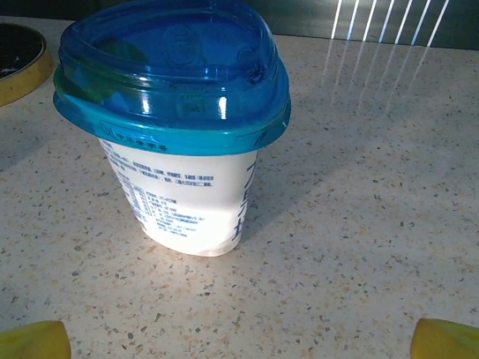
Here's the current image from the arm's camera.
In the gripper's forward direction, the gap from the tips to the lid at (181, 74) measures 2.2 in.
Aligning the TCP with the lid at (181, 74) requires a shift to the left.
In the gripper's own frame, the lid at (181, 74)'s up/down displacement from the approach line is 2.4 in up.
